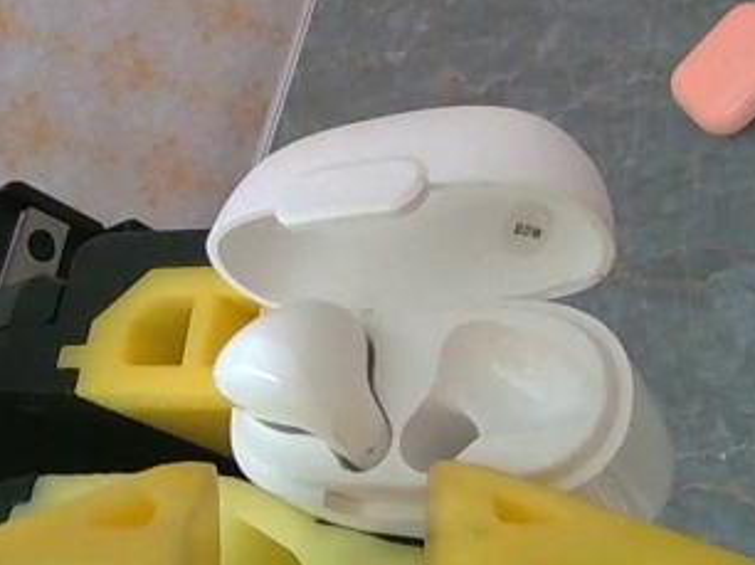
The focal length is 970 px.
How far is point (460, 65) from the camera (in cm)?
60.4
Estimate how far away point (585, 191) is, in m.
0.091
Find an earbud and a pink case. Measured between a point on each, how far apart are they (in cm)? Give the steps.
Earbud: at (297, 366), depth ~ 9.7 cm
Pink case: at (751, 53), depth ~ 43.1 cm
Offset across the image ~ 20.5 cm
Depth offset = 43.1 - 9.7 = 33.4 cm
Distance = sqrt(offset across the image**2 + depth offset**2) = sqrt(20.5**2 + 33.4**2) = 39.2 cm
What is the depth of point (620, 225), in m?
0.483
